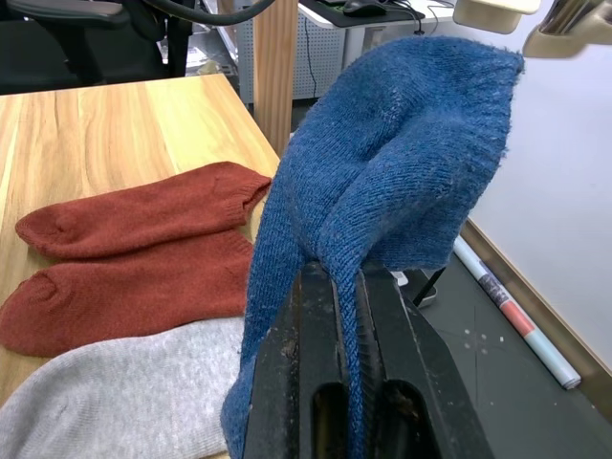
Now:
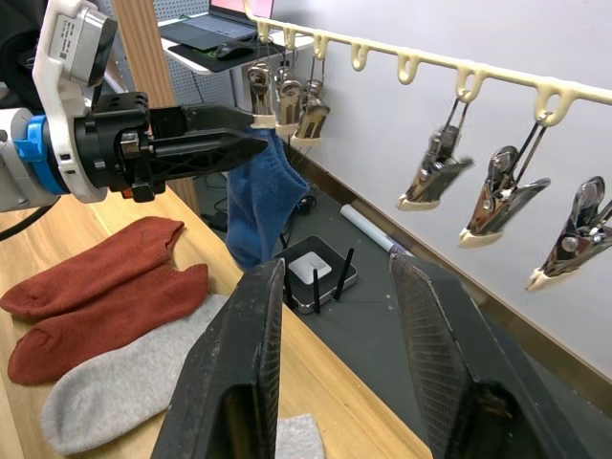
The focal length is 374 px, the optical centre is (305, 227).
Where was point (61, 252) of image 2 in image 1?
[114, 181]
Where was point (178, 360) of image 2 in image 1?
[222, 383]
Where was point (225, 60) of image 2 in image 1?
[351, 17]
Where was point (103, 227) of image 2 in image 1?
[172, 162]
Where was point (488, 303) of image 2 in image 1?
[594, 378]
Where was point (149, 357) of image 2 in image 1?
[182, 364]
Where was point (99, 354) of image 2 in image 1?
[115, 337]
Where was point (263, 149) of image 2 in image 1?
moved
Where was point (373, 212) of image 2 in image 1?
[469, 230]
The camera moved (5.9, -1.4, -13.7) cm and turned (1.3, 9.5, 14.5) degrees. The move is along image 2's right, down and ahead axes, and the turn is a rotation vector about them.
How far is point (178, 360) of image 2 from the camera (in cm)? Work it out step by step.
In image 1: (222, 383)
Lens distortion: small
With the camera's turn undone = (222, 383) rotated by (-1.3, -9.5, -14.5) degrees = (200, 425)
Shift in y = 425 − 360 = 65 px
Pixels from centre = 425 − 227 = 198 px
Depth = (focal length × move down − pixels from centre × move ahead) ÷ shift = (374 × (-1.4) − 198 × (-13.7)) ÷ 65 = (-523.6 − (-2712.6)) ÷ 65 = 2189 ÷ 65 = 33.7 cm
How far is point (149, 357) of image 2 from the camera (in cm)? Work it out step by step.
In image 1: (182, 364)
Lens distortion: small
With the camera's turn undone = (182, 364) rotated by (-1.3, -9.5, -14.5) degrees = (151, 419)
Shift in y = 419 − 357 = 62 px
Pixels from centre = 419 − 227 = 192 px
Depth = (focal length × move down − pixels from centre × move ahead) ÷ shift = (374 × (-1.4) − 192 × (-13.7)) ÷ 62 = (-523.6 − (-2630.4)) ÷ 62 = 2106.8 ÷ 62 = 34.0 cm
